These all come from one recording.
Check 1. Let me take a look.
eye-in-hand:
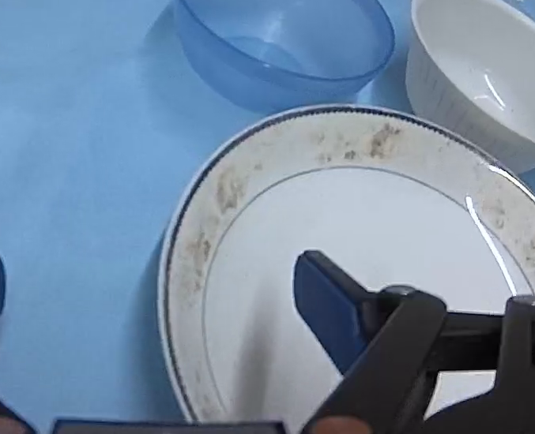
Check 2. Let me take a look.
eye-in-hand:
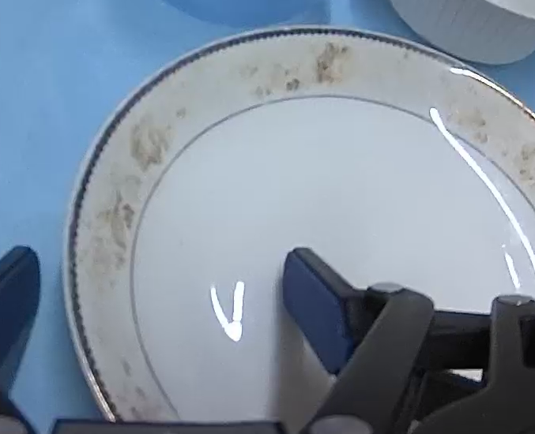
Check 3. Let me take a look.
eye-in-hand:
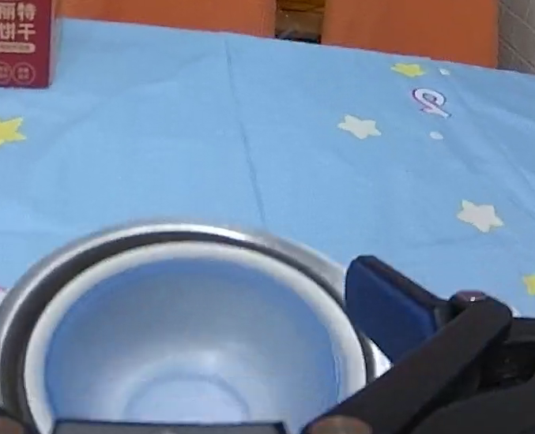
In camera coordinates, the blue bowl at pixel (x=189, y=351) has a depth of 25 centimeters.
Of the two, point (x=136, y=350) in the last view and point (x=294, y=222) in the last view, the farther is point (x=294, y=222) in the last view.
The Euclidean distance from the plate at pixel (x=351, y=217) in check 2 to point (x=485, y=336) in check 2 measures 9 centimeters.
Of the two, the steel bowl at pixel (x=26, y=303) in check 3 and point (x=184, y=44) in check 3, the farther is point (x=184, y=44) in check 3.
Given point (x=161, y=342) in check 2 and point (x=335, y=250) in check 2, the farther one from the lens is point (x=335, y=250) in check 2.
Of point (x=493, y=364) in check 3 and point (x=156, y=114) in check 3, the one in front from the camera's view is point (x=493, y=364) in check 3.
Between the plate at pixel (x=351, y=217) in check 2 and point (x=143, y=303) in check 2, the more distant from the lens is the plate at pixel (x=351, y=217) in check 2.
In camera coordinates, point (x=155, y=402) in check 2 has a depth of 14 centimeters.
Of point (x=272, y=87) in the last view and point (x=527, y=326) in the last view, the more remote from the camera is point (x=272, y=87) in the last view.
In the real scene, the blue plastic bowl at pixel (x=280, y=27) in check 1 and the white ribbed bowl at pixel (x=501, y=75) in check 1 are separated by 13 centimeters, point to point.
